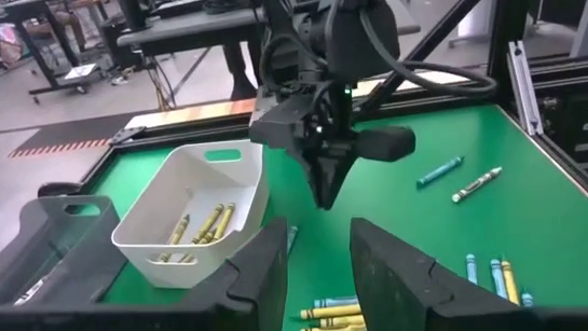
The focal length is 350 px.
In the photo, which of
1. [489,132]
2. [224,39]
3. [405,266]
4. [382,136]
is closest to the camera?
[405,266]

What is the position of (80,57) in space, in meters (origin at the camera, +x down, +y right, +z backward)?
(-1.321, -2.618, -4.220)

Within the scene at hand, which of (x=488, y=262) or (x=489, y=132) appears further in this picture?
(x=489, y=132)

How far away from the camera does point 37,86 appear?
165.38 inches

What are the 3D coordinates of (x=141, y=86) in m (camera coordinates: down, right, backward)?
(-0.809, -1.566, -3.568)

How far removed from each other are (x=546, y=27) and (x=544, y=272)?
11.913ft

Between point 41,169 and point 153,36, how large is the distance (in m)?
2.219

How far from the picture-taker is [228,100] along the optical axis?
2.898m

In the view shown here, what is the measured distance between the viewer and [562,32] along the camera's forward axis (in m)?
2.930

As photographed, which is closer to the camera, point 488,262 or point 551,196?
point 488,262

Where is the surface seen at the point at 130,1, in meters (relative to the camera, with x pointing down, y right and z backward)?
(-0.437, -0.438, -0.924)

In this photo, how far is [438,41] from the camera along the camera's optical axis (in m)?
0.564

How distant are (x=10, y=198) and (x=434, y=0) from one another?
4342 mm

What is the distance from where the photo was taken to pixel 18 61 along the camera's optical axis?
5.029 m

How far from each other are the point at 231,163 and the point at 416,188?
10.22 inches

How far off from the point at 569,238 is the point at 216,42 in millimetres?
845

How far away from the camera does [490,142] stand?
0.521m

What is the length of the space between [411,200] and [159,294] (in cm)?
32.9

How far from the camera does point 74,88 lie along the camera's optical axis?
12.822 ft

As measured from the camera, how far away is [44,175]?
2439mm

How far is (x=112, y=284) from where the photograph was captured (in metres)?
0.418

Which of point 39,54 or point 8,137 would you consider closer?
point 8,137

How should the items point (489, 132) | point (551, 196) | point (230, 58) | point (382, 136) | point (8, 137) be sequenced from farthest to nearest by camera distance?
point (8, 137)
point (230, 58)
point (489, 132)
point (551, 196)
point (382, 136)
